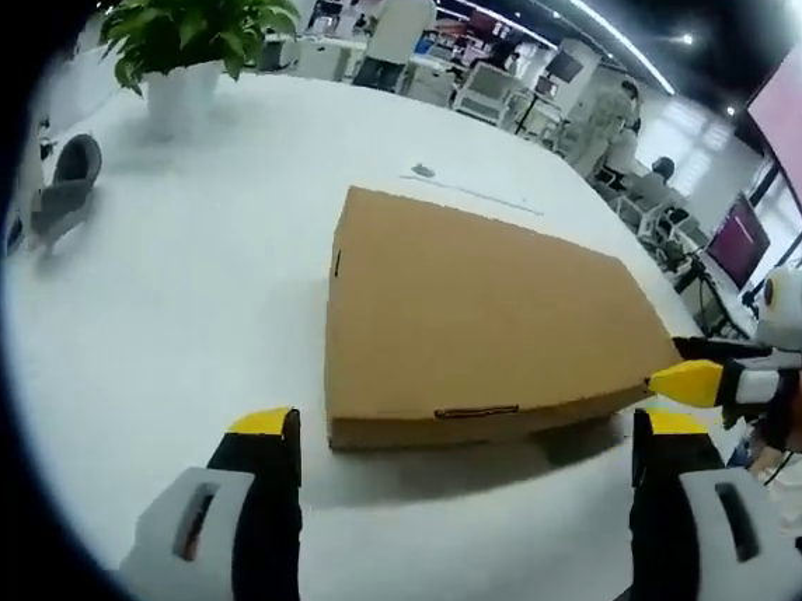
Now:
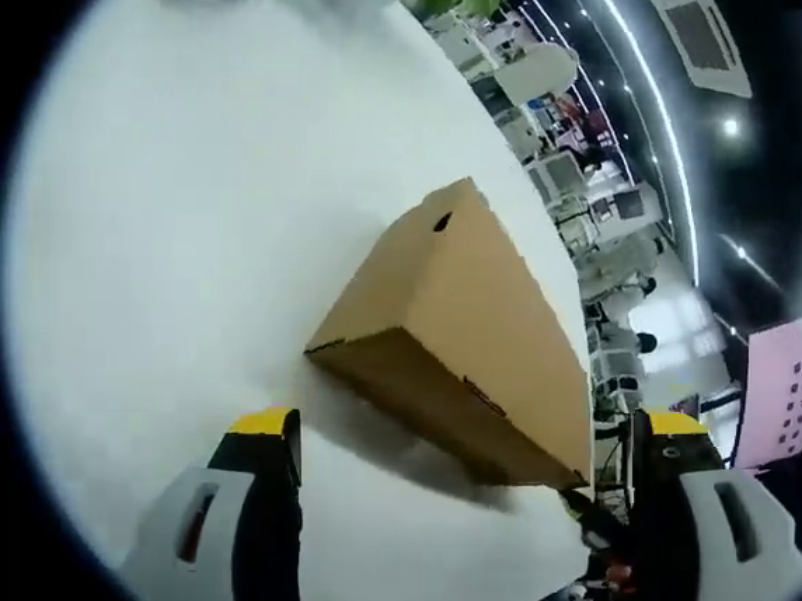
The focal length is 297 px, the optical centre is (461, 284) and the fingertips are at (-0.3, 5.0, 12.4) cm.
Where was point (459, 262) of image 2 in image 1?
[379, 280]
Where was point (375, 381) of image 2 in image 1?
[384, 445]
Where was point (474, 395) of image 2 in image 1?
[466, 418]
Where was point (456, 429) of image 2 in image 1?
[490, 436]
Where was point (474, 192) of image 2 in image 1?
[365, 196]
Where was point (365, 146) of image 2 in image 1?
[273, 224]
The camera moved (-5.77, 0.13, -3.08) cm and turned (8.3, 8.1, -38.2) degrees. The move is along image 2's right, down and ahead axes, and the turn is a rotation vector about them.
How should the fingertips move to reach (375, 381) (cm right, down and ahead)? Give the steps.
Same point in image 1: (384, 445)
Lens distortion: too large to triangulate
Depth ≈ 15.4 cm
Right of the camera ≈ -4.8 cm
Down from the camera ≈ 5.4 cm
Offset = (right, down, depth) - fingertips = (-4.8, 5.4, 15.4) - (-0.3, 5.0, 12.4) = (-4.5, 0.4, 3.0) cm
Would closing now pinch that exact spot? no
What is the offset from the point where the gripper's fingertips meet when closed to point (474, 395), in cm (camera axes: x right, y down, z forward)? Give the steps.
Same point in image 1: (466, 418)
Lens distortion: small
With the camera's turn undone = (466, 418) rotated by (-8.3, -8.1, 38.2) degrees = (317, 432)
Shift in x = 317 - 474 = -157 px
Pixels from centre = 317 - 461 = -144 px
Depth = (focal length · move right - pixels from centre · move ahead) / shift = (297 · (-5.77) - (-144) · (-3.08)) / (-157) = (-1713.69 - 443.52) / (-157) = -2157.21 / (-157) = 13.7 cm
Right of the camera ≈ 0.6 cm
Down from the camera ≈ 5.4 cm
Offset = (right, down, depth) - fingertips = (0.6, 5.4, 13.7) - (-0.3, 5.0, 12.4) = (0.9, 0.4, 1.3) cm
Would closing now pinch that exact spot? maybe
